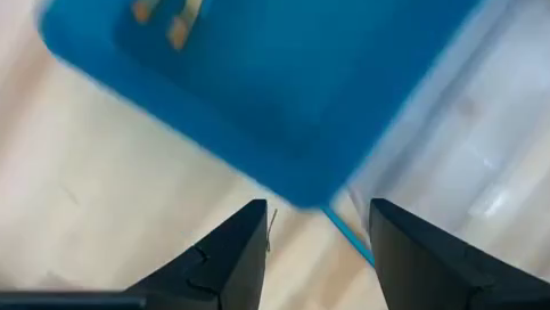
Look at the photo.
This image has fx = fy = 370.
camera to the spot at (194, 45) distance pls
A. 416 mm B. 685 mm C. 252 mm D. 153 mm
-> C.
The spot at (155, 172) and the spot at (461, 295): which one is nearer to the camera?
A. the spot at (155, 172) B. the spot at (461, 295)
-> B.
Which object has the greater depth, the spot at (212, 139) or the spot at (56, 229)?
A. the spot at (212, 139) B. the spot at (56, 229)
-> B.
